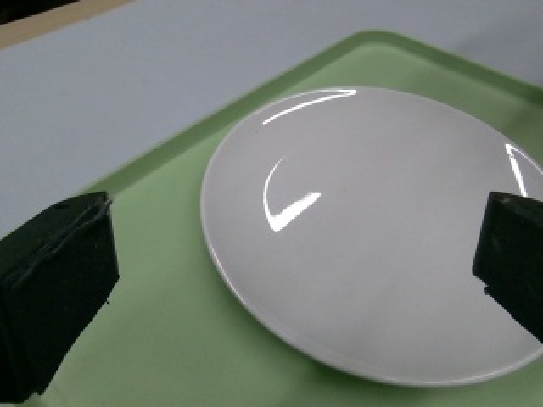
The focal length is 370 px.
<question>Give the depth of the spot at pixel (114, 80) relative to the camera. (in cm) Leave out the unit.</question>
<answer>30.3</answer>
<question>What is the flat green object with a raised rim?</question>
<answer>The flat green object is a tray.</answer>
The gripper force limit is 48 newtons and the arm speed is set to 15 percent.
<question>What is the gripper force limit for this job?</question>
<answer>The gripper force limit is 48 newtons.</answer>
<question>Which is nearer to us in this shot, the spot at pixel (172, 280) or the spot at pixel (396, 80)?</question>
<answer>spot at pixel (172, 280)</answer>
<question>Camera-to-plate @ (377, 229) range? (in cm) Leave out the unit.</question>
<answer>20.9</answer>
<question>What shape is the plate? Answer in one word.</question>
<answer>Round</answer>
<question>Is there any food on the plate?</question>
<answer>No, it's empty.</answer>
